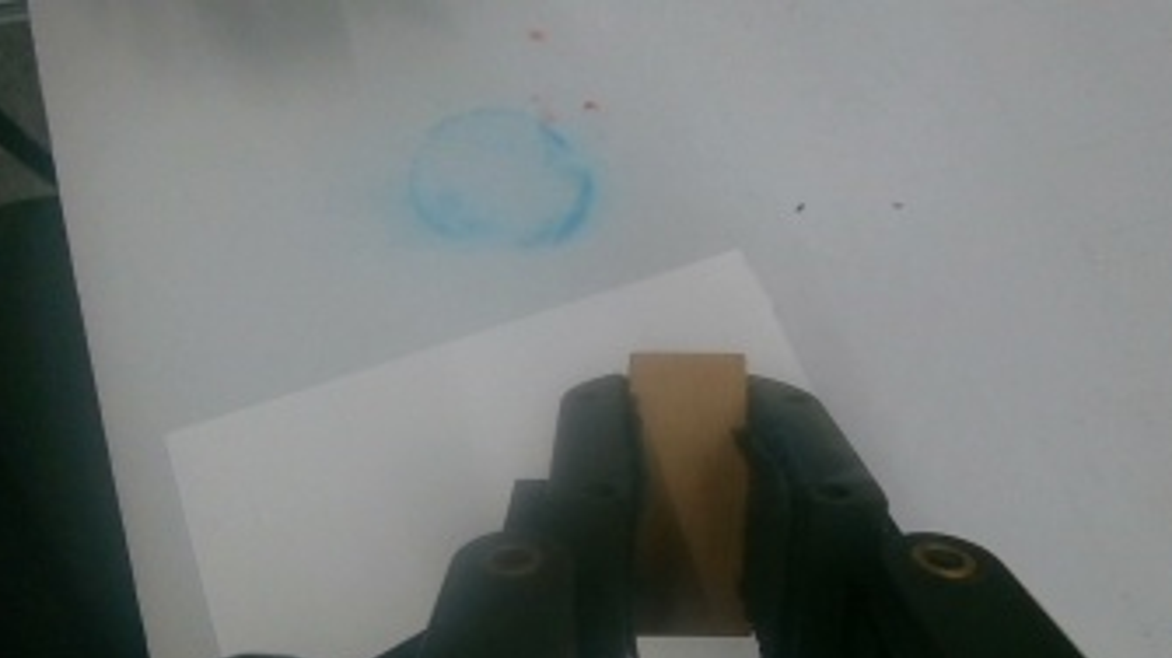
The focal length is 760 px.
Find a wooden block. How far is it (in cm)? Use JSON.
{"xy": [687, 491], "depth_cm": 9.7}
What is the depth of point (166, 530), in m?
0.16
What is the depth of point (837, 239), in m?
0.21
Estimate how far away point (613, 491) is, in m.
0.08
